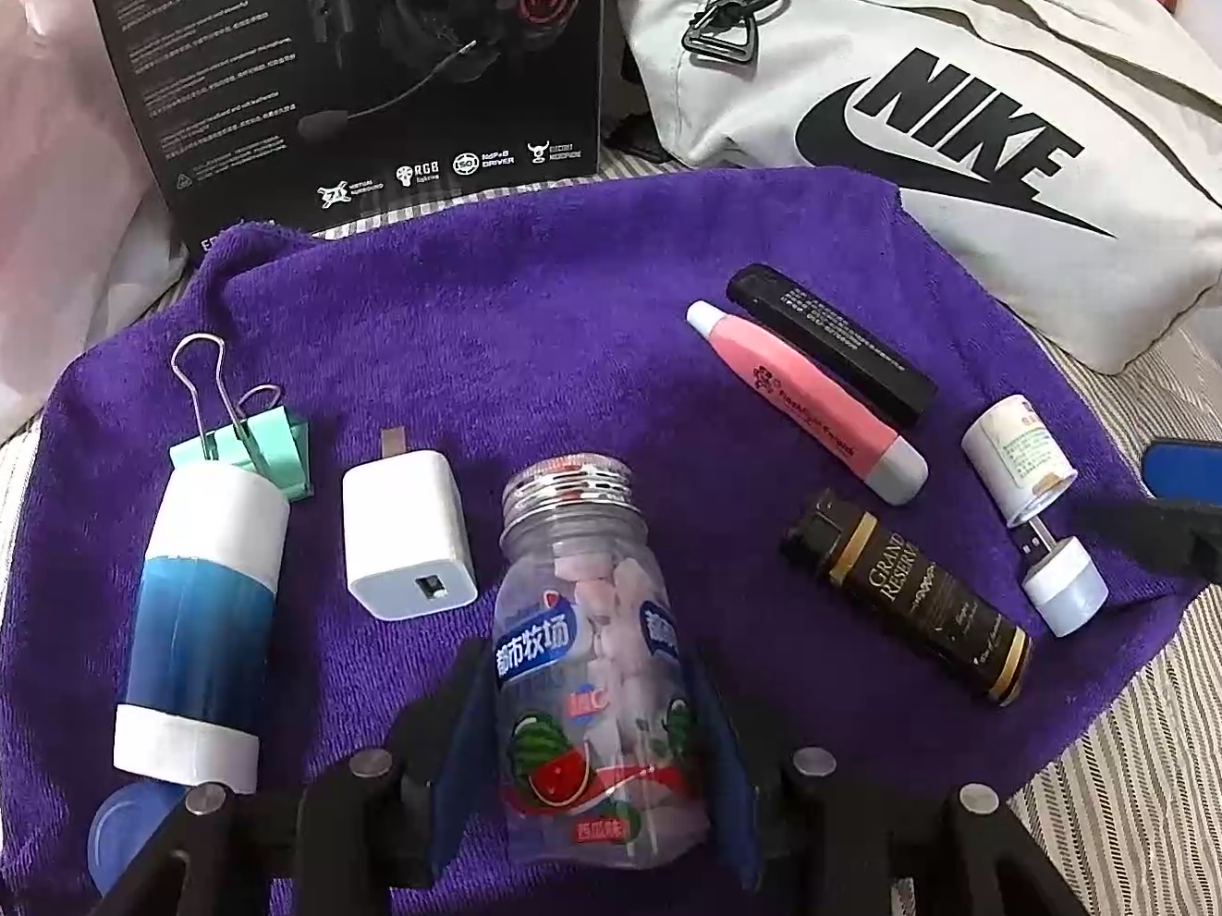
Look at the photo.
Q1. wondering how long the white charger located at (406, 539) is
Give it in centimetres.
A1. around 3.8 cm

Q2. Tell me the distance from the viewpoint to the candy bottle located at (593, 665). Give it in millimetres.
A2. around 91 mm

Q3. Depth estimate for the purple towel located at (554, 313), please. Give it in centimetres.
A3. around 18.3 cm

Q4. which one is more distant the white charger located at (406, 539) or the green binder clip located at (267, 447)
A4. the green binder clip

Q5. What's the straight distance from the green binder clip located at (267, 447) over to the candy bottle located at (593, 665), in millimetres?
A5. around 111 mm

